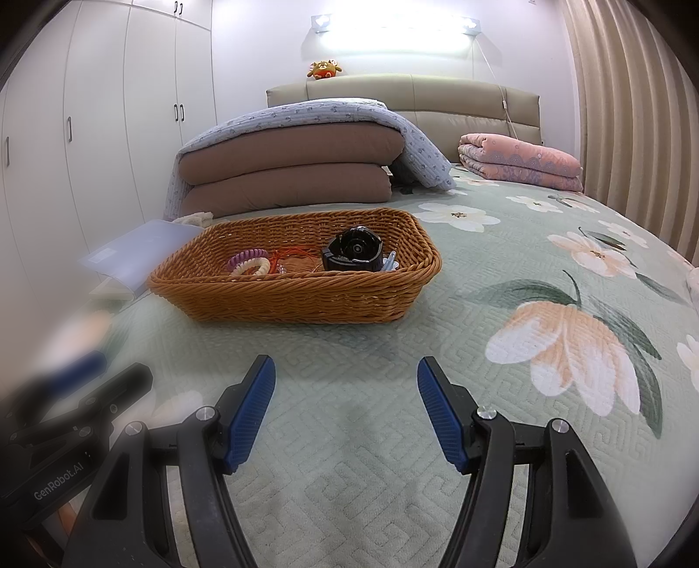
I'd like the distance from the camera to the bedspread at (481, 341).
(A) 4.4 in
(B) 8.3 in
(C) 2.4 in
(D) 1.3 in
(B) 8.3 in
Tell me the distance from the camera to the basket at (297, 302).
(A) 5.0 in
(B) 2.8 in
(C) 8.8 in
(C) 8.8 in
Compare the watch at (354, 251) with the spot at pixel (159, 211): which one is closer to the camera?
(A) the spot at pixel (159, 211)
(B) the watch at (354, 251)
(B) the watch at (354, 251)
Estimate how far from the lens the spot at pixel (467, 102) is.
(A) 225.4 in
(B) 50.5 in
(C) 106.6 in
(B) 50.5 in
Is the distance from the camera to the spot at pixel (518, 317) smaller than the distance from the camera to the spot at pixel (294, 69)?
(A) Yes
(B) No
(A) Yes
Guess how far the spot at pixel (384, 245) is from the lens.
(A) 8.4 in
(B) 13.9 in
(B) 13.9 in
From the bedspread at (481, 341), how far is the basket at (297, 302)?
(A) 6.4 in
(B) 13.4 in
(A) 6.4 in
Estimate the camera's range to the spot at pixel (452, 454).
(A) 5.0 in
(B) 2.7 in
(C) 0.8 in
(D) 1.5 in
(B) 2.7 in
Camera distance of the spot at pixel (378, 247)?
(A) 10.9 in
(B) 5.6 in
(A) 10.9 in
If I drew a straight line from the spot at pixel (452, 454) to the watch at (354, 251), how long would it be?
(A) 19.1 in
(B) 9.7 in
(B) 9.7 in
